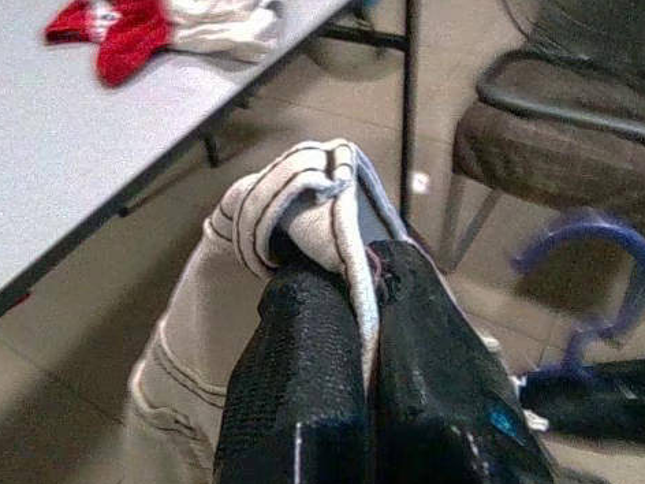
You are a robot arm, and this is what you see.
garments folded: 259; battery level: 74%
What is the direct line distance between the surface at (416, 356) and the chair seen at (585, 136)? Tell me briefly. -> It comes to 93.7 centimeters.
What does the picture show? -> A black gripper holds a whitish cloth with dark stripes beside a table, with a chair and a blue-purple hanger nearby.
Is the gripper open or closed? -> The gripper is closed on the fabric.
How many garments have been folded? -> 259 garments have been folded.
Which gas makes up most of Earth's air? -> Nitrogen makes up most of Earth's air.
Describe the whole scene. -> A black gripper pinches a pale garment with dark striped trim above a tiled floor. A light-topped table with red and white fabric on it is at the upper left. On the right are a dark chair and a blue-purple hanger.
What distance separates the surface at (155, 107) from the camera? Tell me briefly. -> Somewhere near 47.8 centimeters.
